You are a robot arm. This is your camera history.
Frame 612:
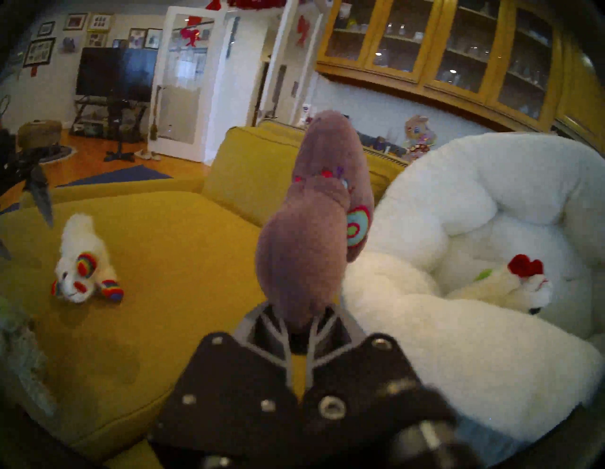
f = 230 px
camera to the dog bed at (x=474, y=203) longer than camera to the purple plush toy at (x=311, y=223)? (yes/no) yes
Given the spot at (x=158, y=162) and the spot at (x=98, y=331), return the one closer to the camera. the spot at (x=98, y=331)
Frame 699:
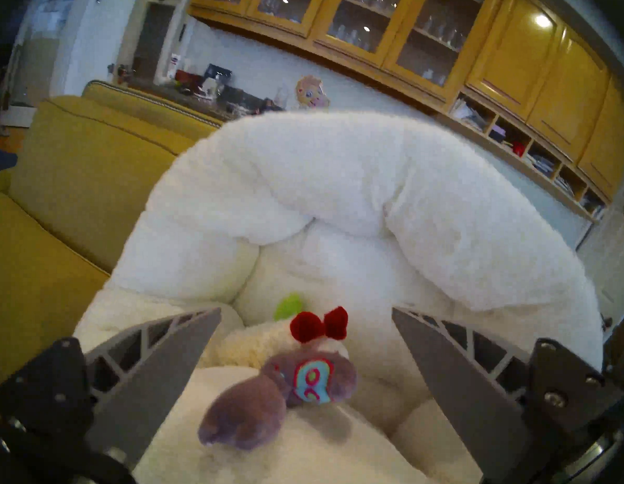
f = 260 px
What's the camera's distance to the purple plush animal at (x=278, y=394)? 0.151 meters
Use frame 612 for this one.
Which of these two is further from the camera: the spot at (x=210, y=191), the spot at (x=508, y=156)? the spot at (x=210, y=191)
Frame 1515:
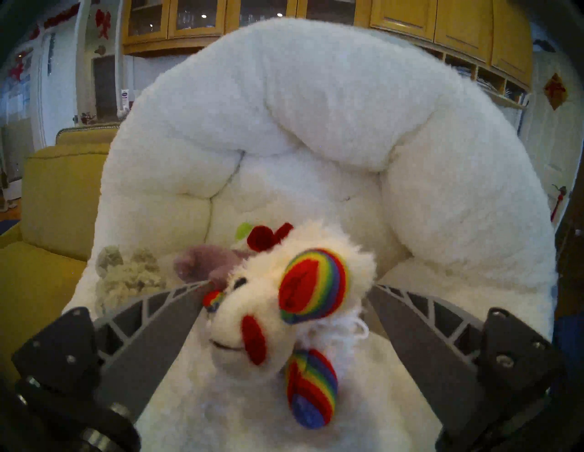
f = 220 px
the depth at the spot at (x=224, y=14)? 1.175 meters
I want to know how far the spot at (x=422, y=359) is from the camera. 0.066 meters
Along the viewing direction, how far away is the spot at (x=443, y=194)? 0.142 meters
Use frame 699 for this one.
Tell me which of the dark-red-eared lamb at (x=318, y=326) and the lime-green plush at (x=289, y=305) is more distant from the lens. the lime-green plush
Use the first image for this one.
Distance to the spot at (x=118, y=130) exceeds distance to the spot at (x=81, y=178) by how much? 1.000 meters
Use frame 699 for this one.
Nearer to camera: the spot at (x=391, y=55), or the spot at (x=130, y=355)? the spot at (x=130, y=355)
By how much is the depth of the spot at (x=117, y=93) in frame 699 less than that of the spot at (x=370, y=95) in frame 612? 1.190 meters
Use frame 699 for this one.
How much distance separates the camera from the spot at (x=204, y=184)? 0.268 meters
